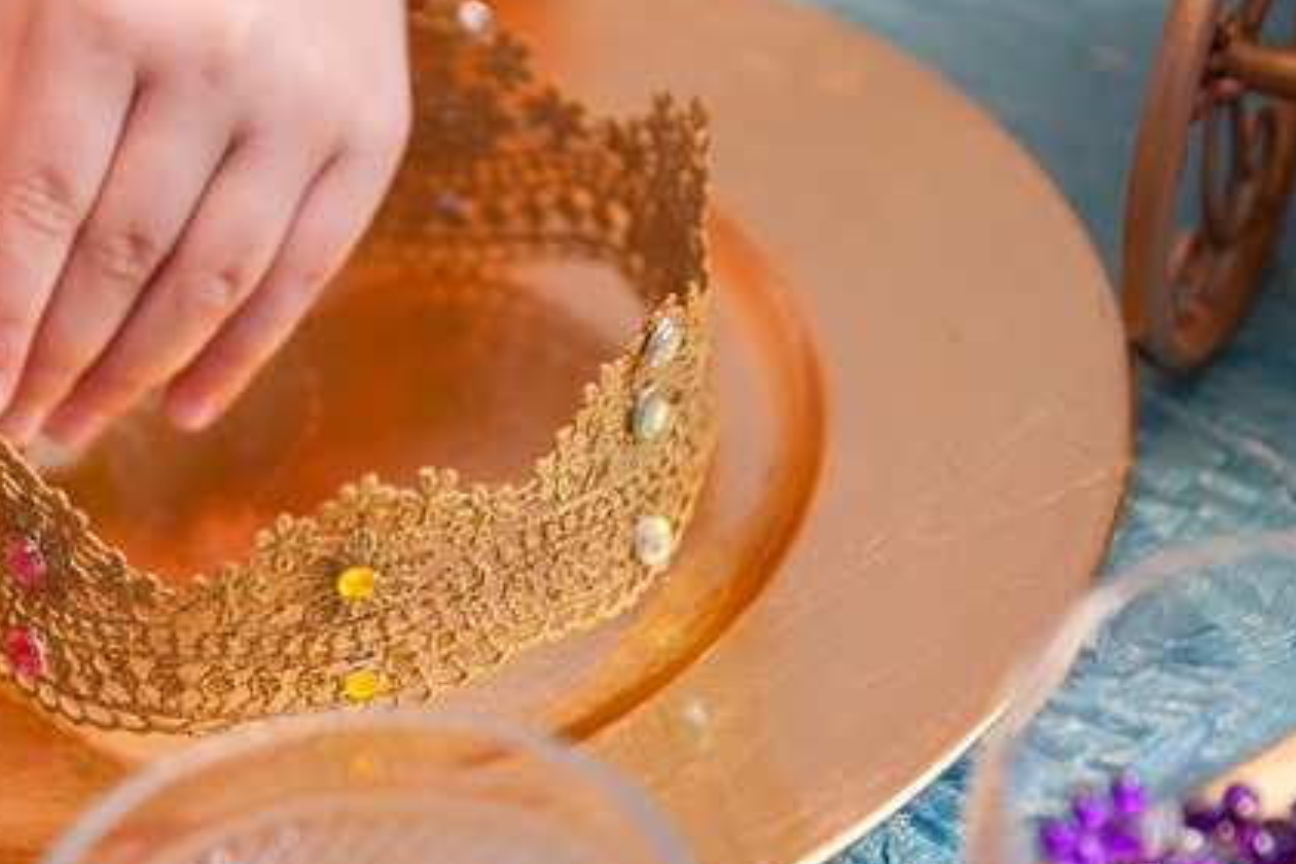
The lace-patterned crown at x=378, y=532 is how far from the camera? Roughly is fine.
Around 604 mm
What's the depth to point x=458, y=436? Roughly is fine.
Around 698 mm
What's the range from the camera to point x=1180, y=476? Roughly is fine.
Around 689 mm
